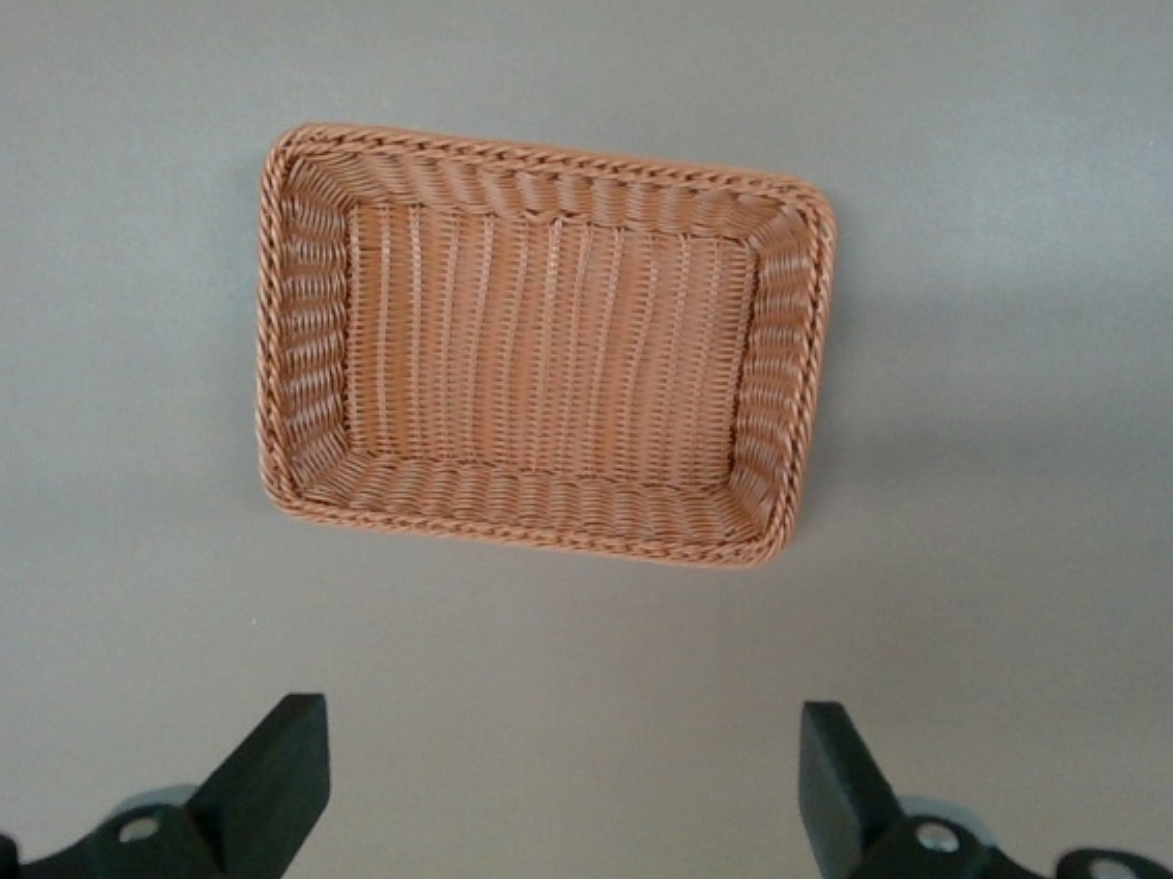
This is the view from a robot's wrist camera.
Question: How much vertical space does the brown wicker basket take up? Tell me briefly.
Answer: The brown wicker basket stands 6.3cm high.

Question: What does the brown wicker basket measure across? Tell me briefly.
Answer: Side to side, the width of the brown wicker basket is about 24.3cm.

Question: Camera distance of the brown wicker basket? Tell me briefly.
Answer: The distance between the lens and the brown wicker basket is 55.2cm.

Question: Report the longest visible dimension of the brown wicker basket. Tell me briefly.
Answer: The estimated length of the brown wicker basket is 34.6cm.

